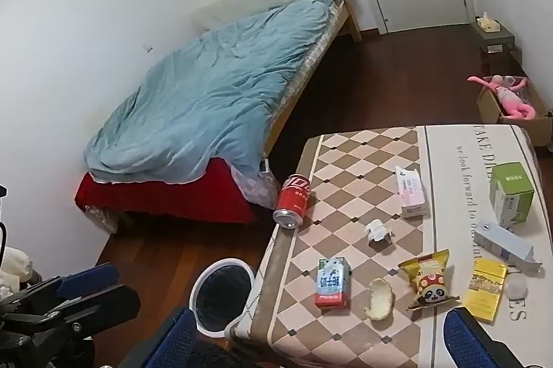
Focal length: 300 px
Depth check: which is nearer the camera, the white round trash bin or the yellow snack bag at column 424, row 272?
The yellow snack bag
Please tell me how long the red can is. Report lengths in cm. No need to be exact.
About 12 centimetres
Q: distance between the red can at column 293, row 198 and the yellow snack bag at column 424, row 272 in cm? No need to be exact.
About 31 centimetres
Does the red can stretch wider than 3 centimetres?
Yep
